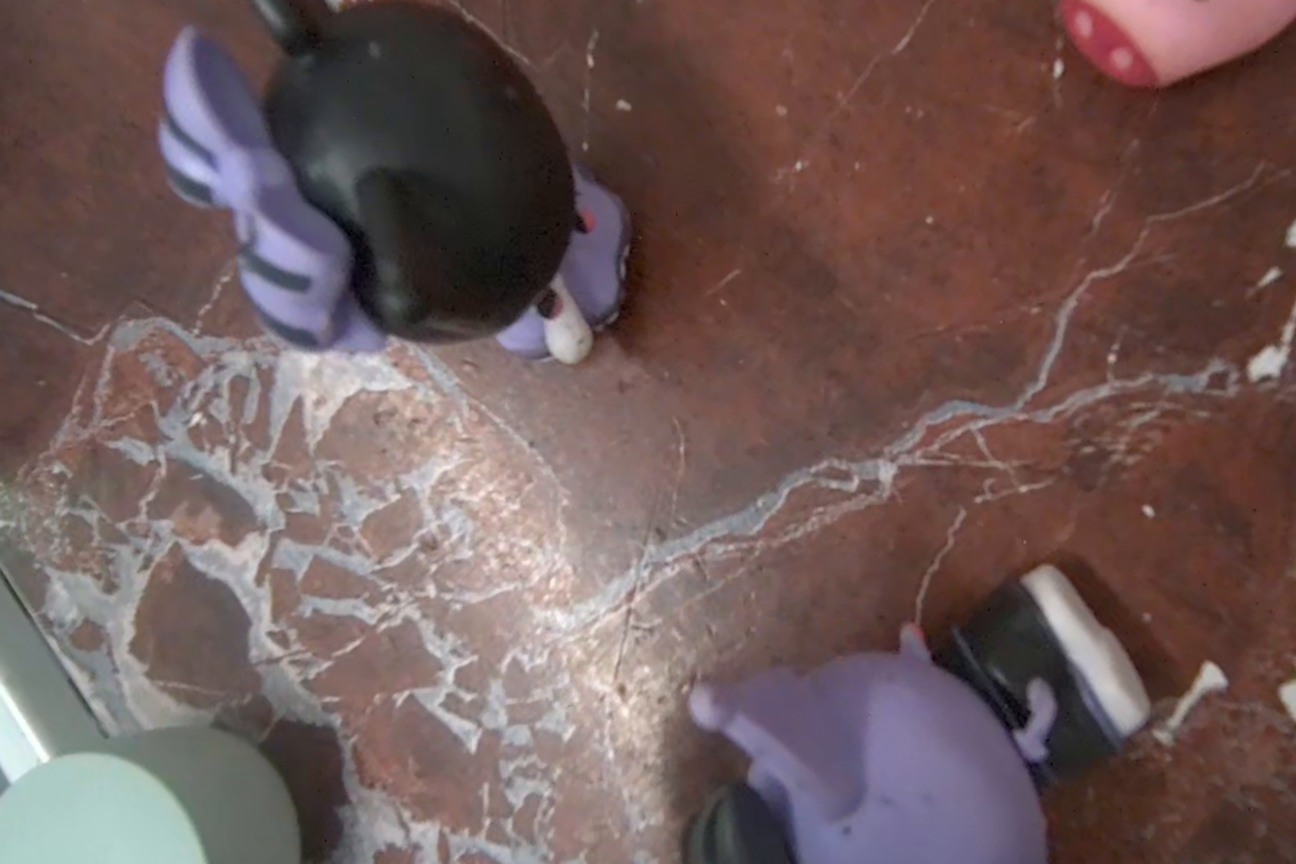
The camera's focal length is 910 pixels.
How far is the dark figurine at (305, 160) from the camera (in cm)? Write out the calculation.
Real size ≈ 3.2 cm
Opposite edges: (239, 252), (421, 3)
Apparent size = sqrt((421 - 239)^2 + (252 - 3)^2) = 308 px
Depth = focal length * real size / apparent size = 910 * 3.2 / 308 = 9.5 cm
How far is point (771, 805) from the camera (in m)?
0.097
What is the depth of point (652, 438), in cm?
13.9
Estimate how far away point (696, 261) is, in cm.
13.9
